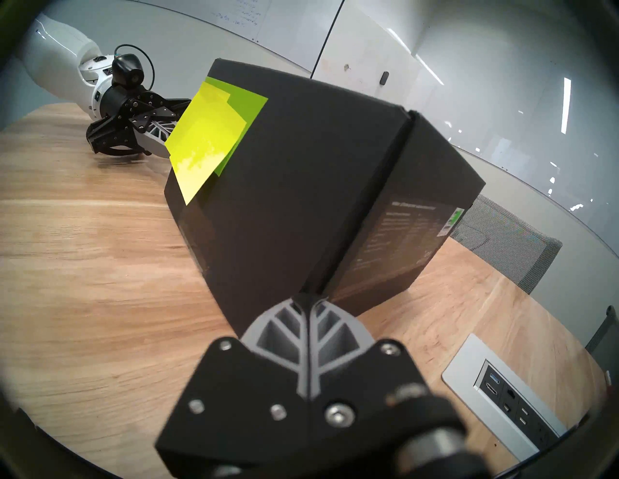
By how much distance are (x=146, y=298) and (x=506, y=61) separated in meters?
3.033

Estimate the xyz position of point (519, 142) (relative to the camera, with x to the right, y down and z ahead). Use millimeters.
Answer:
(1864, -797, 1718)

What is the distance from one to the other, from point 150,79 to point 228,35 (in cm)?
62.2

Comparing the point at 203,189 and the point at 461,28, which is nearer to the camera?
the point at 203,189

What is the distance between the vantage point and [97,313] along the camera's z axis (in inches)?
4.61

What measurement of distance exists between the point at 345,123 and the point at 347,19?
216.2cm

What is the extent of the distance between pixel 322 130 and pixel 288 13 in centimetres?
216.7

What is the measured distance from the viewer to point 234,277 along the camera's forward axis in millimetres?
149

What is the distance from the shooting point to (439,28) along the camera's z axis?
7.013 ft

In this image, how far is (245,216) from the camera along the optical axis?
0.147m

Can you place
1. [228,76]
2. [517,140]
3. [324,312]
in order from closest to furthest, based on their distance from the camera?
[324,312], [228,76], [517,140]

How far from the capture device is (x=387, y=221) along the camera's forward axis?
12.1 cm

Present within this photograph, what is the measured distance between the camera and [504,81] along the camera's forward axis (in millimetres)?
1747

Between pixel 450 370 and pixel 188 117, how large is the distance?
33.8 centimetres

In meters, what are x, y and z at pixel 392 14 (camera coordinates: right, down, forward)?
(0.855, -2.188, 1.943)

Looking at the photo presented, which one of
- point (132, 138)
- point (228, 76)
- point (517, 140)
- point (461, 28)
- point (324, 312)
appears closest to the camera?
point (324, 312)

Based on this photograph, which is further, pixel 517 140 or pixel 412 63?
pixel 412 63

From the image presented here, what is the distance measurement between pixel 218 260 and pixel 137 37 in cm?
187.5

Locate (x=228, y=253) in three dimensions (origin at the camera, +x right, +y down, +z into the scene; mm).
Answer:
(-52, 13, 155)

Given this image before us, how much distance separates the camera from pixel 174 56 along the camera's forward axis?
1354 millimetres

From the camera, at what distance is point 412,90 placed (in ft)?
7.660

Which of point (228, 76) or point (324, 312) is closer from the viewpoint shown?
point (324, 312)

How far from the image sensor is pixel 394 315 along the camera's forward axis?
0.769 ft
